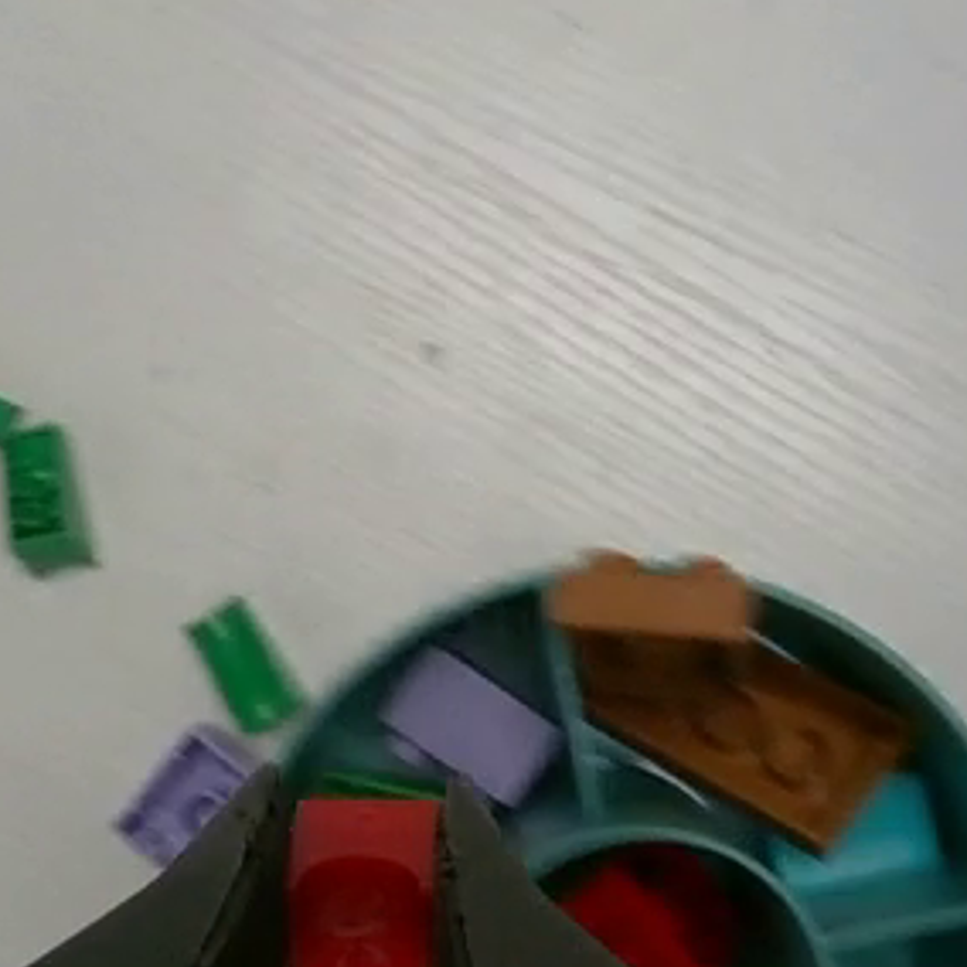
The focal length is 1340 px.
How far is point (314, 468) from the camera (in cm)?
33.3
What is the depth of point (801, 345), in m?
0.33
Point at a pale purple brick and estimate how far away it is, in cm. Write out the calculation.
Pixel: (444, 713)
Opposite edges: (446, 764), (499, 685)
Apparent span = sqrt((499 - 446)^2 + (764 - 685)^2) = 95 px
Physical span ≈ 1.9 cm
Depth = focal length * physical span / apparent span = 1340 * 1.9 / 95 = 26.8 cm
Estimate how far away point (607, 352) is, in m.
0.33
